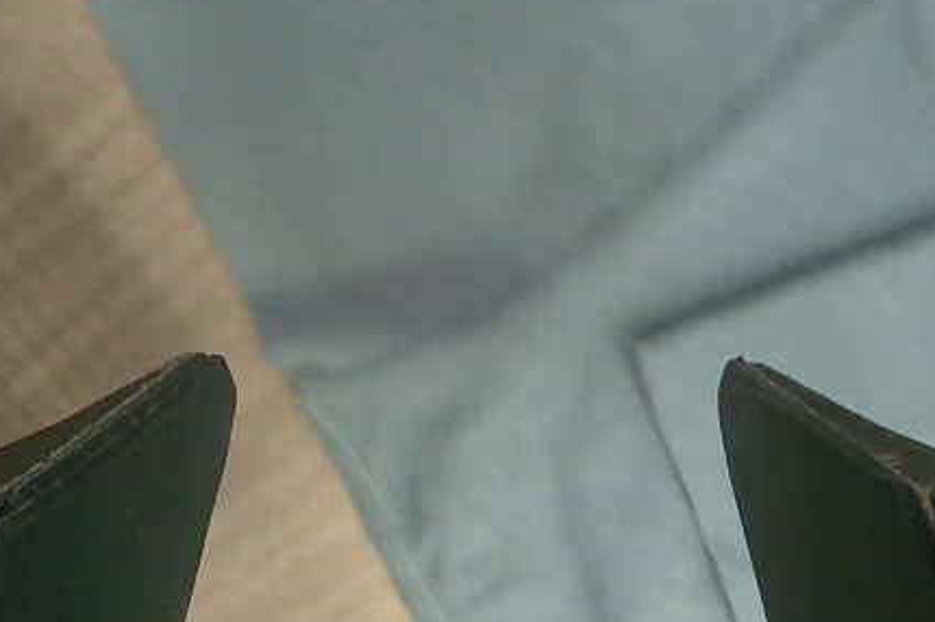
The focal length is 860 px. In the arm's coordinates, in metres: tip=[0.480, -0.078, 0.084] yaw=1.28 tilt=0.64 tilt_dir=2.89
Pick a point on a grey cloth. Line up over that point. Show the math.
Grey cloth: pixel (527, 53)
Spot straight below the gripper: (484, 281)
Offset right in the picture ≈ 0.011 m
Offset up in the picture ≈ 0.055 m
Picture right, in the arm's axes = (cos(yaw), sin(yaw)) = (cos(1.28), sin(1.28)) = (0.287, 0.958)
Picture up, in the arm's axes = (-sin(yaw), cos(yaw)) = (-0.958, 0.287)
Move = offset right · picture right + offset up · picture up = 0.011 · (0.287, 0.958) + 0.055 · (-0.958, 0.287) = (-0.050, 0.026) m
New position = tip + move = (0.480, -0.078) + (-0.050, 0.026) = (0.430, -0.052) m
Distance to move = √((-0.050)² + 0.026²) = 0.056 m
Lined up already (within 0.02 m)? 0.056 ≥ 0.02, so no
